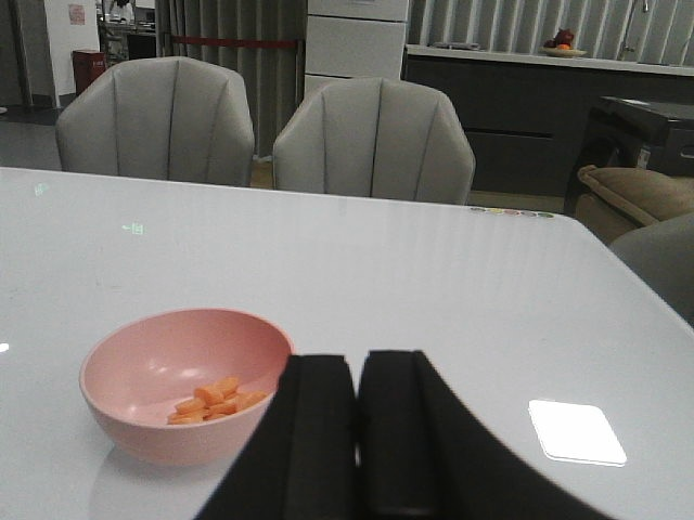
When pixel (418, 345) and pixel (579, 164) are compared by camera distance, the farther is pixel (579, 164).
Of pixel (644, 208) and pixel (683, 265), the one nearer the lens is pixel (683, 265).
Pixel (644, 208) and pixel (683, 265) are 725 millimetres apart.
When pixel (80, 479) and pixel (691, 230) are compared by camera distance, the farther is pixel (691, 230).
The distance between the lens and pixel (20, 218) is 720 millimetres.
